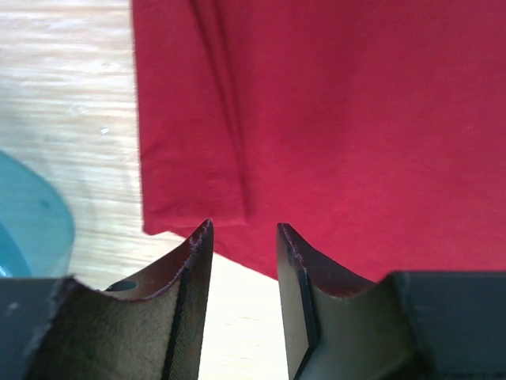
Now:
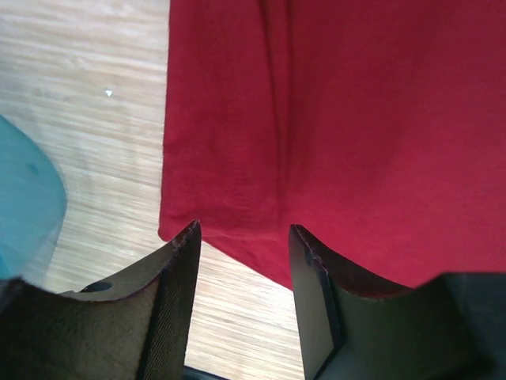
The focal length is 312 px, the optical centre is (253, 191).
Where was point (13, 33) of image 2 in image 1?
[27, 95]
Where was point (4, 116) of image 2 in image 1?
[20, 162]
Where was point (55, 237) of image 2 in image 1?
[66, 264]
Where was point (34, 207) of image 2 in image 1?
[46, 239]
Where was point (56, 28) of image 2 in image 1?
[60, 87]
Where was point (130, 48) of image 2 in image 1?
[118, 94]
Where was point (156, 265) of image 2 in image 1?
on the gripper
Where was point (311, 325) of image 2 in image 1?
on the gripper
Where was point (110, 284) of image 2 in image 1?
on the gripper
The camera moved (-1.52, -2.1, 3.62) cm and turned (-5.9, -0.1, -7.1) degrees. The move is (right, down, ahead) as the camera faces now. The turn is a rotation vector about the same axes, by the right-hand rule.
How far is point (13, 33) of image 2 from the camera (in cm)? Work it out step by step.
Same point in image 1: (27, 95)
Lens distortion: small
Without the rotation = (27, 95) rotated by (5.9, 0.1, 7.1) degrees = (34, 30)
Disparity in x = 34 - 13 = 21 px
Pixels from centre = 34 - 253 = -219 px
Depth = (focal length * move right - pixels from centre * move ahead) / disparity = (312 * (-1.52) - (-219) * 3.62) / 21 = (-474.24 - (-792.78)) / 21 = 318.54 / 21 = 15.2 cm
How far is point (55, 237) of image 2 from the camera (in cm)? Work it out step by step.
Same point in image 1: (66, 264)
Lens distortion: small
Without the rotation = (66, 264) rotated by (5.9, 0.1, 7.1) degrees = (64, 208)
Disparity in y = 208 - 237 = -29 px
Pixels from centre = 208 - 191 = 17 px
Depth = (focal length * move down - pixels from centre * move ahead) / disparity = (312 * (-2.1) - 17 * 3.62) / (-29) = (-655.2 - 61.54) / (-29) = -716.74 / (-29) = 24.7 cm
